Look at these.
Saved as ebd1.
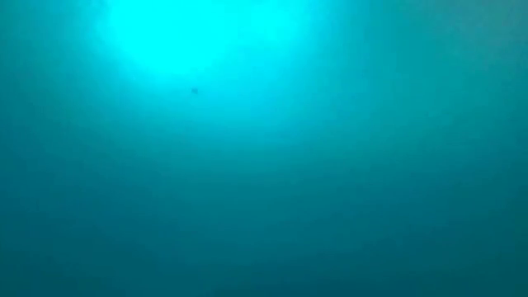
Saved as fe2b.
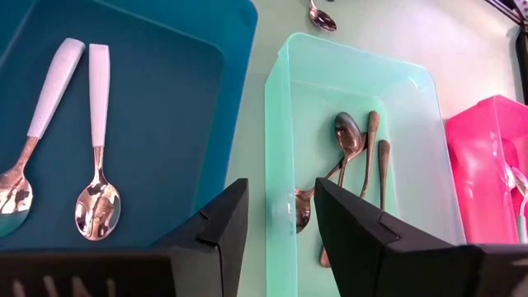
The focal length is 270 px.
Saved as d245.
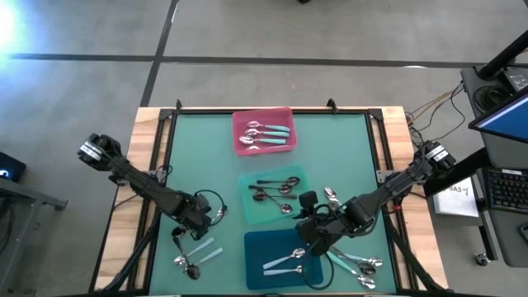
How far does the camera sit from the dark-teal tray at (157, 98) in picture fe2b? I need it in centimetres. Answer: 24.3 centimeters.
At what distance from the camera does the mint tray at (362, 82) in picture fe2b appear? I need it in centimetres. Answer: 31.5 centimeters.
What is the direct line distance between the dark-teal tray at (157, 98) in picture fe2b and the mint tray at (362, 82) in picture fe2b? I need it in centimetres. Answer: 22.7 centimeters.
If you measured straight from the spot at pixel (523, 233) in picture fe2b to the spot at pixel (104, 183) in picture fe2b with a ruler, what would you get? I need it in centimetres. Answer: 50.4 centimeters.
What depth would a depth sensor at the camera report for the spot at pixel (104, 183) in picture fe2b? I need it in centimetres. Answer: 20.6 centimeters.
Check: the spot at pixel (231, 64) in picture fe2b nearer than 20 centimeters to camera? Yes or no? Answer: No.
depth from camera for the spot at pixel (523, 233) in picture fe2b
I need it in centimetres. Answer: 35.7 centimeters.
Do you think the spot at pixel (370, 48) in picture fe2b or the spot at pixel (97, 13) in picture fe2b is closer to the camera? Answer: The spot at pixel (97, 13) in picture fe2b.
